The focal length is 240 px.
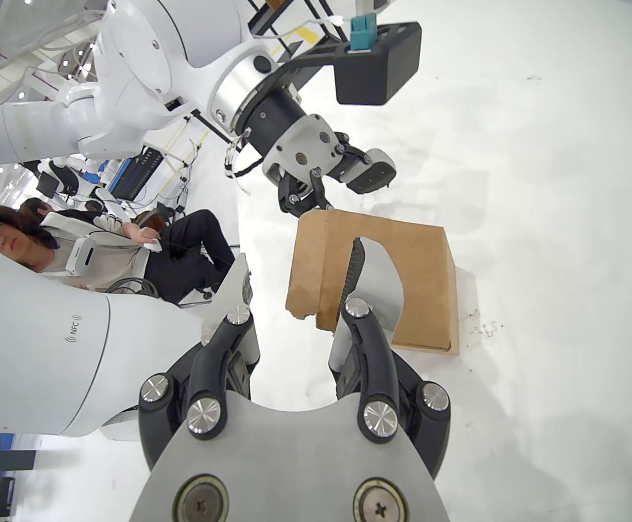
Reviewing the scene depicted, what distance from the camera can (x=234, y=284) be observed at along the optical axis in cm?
10.6

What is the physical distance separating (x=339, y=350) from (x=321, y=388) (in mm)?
201

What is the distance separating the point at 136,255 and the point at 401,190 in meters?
1.174

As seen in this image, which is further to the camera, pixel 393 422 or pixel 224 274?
pixel 224 274

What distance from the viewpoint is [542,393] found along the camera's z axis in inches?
5.80

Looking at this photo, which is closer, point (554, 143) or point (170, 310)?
point (554, 143)

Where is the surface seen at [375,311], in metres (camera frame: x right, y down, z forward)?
(0.026, 0.023, 0.087)

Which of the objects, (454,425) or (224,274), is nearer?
(454,425)

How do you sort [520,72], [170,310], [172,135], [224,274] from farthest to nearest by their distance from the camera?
[172,135] → [224,274] → [170,310] → [520,72]

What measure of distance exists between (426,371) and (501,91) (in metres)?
0.306

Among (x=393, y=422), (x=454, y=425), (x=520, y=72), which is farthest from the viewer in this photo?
(x=520, y=72)

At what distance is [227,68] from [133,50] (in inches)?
3.16

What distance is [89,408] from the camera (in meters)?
0.287

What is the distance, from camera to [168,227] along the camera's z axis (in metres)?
1.108

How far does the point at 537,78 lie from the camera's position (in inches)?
8.60

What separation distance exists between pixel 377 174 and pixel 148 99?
24.2 centimetres

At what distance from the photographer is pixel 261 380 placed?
31.2 cm

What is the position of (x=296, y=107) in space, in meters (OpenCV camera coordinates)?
(-0.008, -0.127, 0.209)

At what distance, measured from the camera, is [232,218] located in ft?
6.024

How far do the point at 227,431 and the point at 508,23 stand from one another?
0.474 meters

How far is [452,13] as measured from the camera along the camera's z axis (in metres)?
0.326

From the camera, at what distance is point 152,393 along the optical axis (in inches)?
2.61

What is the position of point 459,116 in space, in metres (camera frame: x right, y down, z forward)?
(0.182, -0.156, 0.265)
